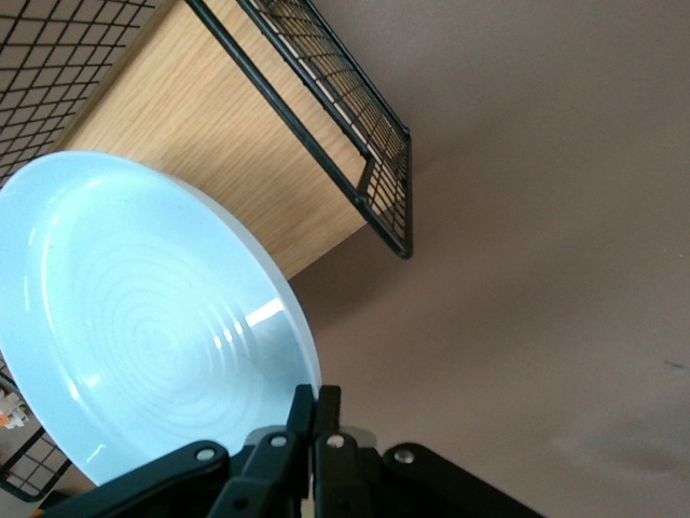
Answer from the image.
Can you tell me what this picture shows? A black gripper is at the edge of a shiny, pale bluish-white plate, next to a black wire rack with a light wooden panel, above a plain brownish-grey surface.
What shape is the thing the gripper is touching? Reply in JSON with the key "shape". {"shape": "round"}
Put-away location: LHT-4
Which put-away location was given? LHT-4
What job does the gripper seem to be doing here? Moving a plate to or from a rack
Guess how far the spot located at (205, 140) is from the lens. 23.3 cm
